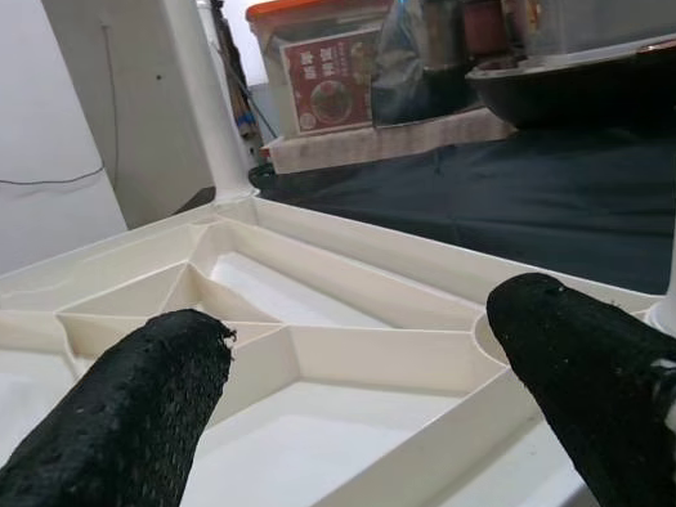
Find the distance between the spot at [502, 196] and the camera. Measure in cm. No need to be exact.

Approx. 50 cm

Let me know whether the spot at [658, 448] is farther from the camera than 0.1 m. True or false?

False

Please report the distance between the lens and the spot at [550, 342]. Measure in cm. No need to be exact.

Approx. 8 cm

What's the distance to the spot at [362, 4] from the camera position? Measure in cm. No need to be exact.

Approx. 104 cm

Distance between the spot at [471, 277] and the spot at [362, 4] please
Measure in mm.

Approx. 884 mm

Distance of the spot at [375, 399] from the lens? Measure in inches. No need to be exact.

Approx. 10 in

